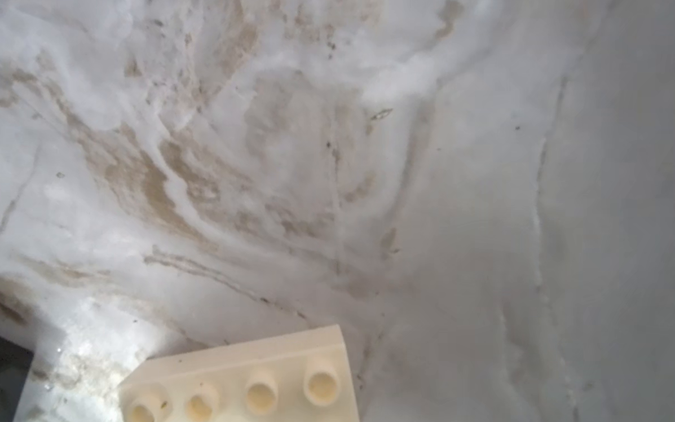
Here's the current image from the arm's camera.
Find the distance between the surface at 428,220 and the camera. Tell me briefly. Depth: 118 mm.
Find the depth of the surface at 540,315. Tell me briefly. Looks like 120 mm.
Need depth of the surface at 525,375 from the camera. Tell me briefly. Looks like 120 mm.
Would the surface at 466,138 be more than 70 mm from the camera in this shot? yes
